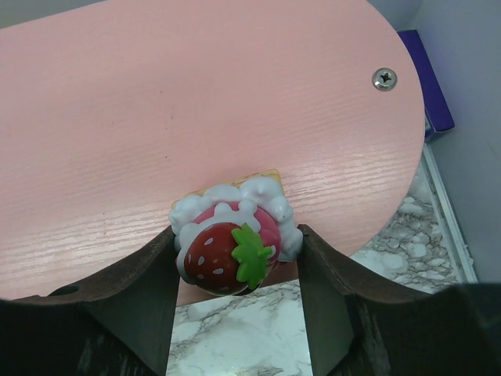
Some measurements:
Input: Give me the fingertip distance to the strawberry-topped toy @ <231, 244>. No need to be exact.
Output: 5 cm
